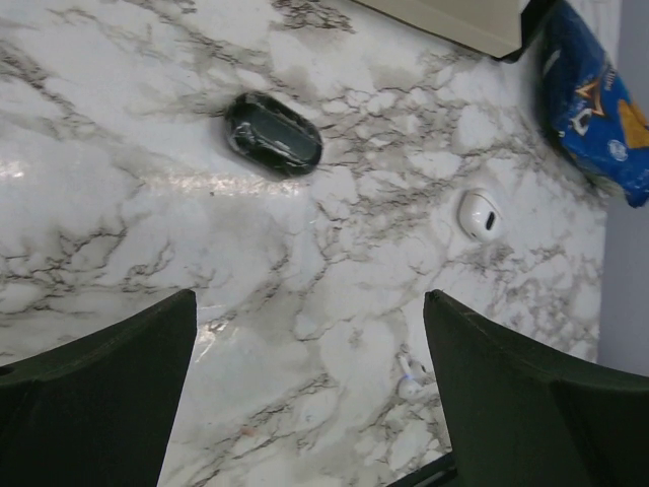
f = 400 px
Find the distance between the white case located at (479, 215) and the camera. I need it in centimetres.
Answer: Maybe 37.6 cm.
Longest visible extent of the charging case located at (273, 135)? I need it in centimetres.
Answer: Best guess, 6.4 cm.
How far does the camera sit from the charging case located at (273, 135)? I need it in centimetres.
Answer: Its depth is about 23.4 cm.
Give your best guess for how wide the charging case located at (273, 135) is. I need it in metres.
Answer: It measures about 0.038 m.
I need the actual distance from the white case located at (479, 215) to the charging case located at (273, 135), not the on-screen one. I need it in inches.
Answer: Straight line: 9.0 in.
